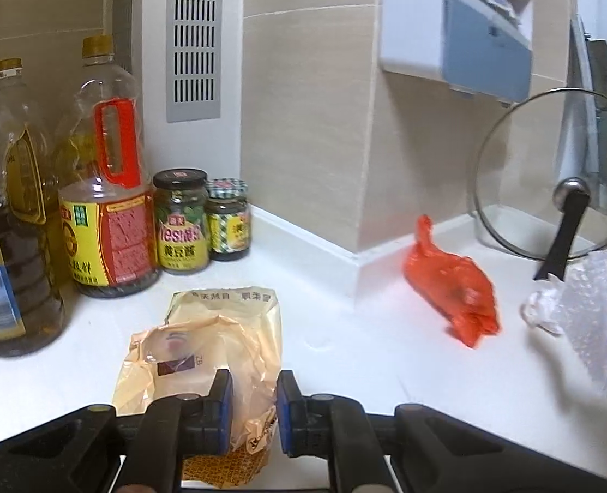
> Which of the spot at (367, 430) and the spot at (244, 365) is the camera farther from?
A. the spot at (367, 430)
B. the spot at (244, 365)
B. the spot at (244, 365)
> Which of the spot at (101, 41) and the spot at (221, 6) is the camera farther from?
A. the spot at (221, 6)
B. the spot at (101, 41)
A. the spot at (221, 6)
> Which of the spot at (98, 256) and the spot at (375, 244) is the camera farther from?
A. the spot at (98, 256)
B. the spot at (375, 244)
B. the spot at (375, 244)
